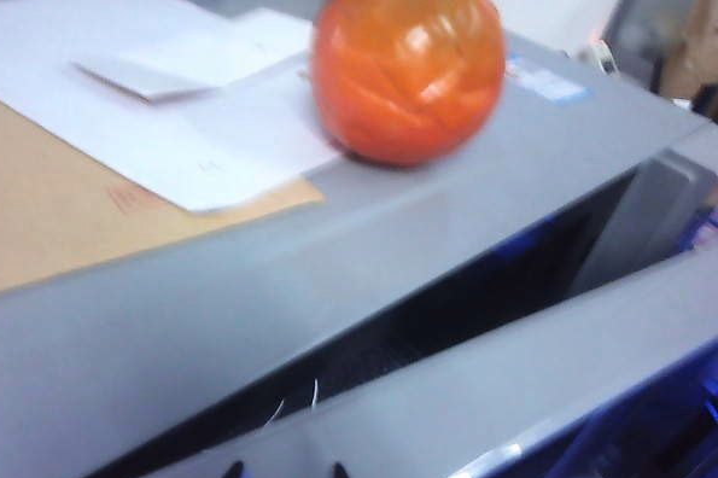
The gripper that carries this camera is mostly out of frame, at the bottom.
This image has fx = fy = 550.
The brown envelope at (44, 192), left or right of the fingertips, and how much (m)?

0.085 left

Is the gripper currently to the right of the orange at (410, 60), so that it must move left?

No.

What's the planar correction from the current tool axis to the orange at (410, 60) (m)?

0.031 right, 0.047 up

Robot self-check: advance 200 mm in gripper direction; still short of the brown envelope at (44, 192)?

No.

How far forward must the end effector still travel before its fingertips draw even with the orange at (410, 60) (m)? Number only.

0.125

